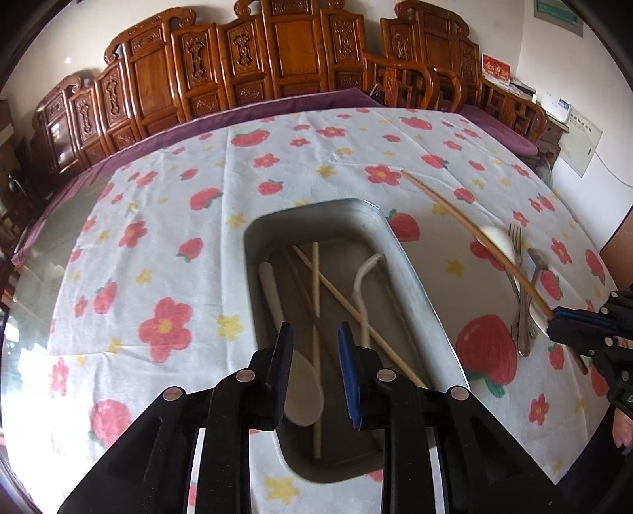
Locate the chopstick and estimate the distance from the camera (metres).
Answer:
(479, 233), 0.246 metres

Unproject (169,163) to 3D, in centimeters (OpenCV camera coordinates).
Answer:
(-30.0, -21.6, 39.7)

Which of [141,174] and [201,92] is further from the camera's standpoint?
[201,92]

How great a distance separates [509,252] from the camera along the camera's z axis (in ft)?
0.703

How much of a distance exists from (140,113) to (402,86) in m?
1.188

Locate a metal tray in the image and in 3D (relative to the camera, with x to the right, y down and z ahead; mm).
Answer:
(411, 273), at (70, 4, 171)

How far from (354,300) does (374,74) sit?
1.118 meters

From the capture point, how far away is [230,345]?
19.4 cm

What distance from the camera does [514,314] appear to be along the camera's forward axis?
195 millimetres

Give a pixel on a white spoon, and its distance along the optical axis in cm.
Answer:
[301, 379], 16.5 cm

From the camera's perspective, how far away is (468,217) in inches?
10.84

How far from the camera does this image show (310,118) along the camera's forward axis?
46.4 cm

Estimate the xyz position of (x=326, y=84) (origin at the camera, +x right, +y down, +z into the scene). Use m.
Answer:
(0.047, -0.881, 0.917)

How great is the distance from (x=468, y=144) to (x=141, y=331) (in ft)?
2.176

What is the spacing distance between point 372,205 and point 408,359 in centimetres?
13.6

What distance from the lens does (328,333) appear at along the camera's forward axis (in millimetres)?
196

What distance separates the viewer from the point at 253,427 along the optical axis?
0.218ft

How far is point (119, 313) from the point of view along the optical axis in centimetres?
21.1

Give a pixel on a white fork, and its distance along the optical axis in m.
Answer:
(359, 282), 0.218 m

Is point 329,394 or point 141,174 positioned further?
point 141,174

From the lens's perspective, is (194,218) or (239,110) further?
(239,110)
